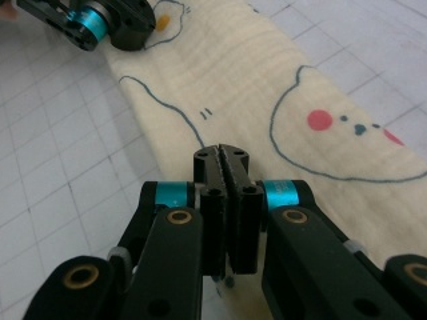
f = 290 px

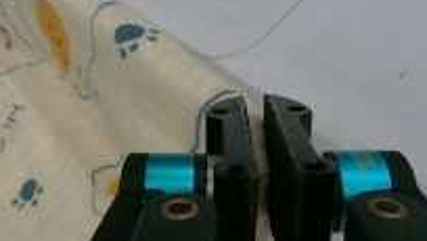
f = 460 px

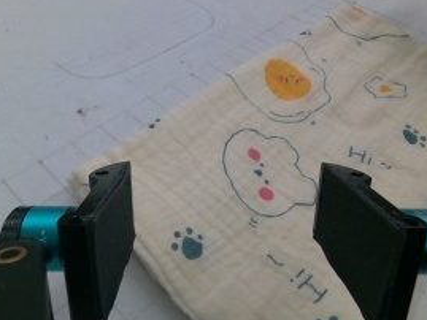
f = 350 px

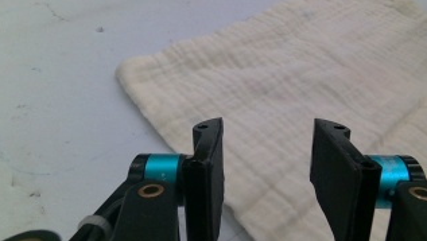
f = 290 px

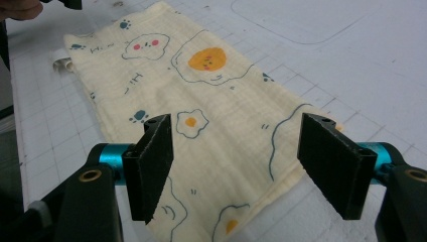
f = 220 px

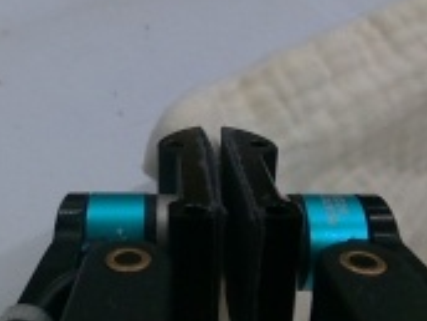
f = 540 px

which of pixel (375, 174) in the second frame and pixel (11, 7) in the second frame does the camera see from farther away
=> Pixel (11, 7) in the second frame
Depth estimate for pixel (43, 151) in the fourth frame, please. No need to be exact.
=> 0.17 m
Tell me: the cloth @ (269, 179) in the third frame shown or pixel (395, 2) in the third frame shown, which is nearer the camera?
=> The cloth @ (269, 179) in the third frame shown
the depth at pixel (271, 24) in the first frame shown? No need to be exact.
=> 0.13 m
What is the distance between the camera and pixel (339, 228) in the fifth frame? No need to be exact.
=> 0.12 m
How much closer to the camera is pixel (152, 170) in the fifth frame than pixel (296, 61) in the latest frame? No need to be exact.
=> 0.08 m
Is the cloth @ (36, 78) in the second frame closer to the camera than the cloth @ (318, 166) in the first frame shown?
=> No
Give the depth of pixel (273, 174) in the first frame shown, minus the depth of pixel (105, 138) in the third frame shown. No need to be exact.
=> -0.10 m
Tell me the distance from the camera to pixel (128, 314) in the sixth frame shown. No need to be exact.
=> 0.06 m
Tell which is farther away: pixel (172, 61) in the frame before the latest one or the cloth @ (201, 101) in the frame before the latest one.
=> Pixel (172, 61) in the frame before the latest one
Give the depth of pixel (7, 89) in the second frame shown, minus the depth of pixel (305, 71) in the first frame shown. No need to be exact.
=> 0.13 m
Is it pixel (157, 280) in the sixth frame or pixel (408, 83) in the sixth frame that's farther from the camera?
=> Pixel (408, 83) in the sixth frame
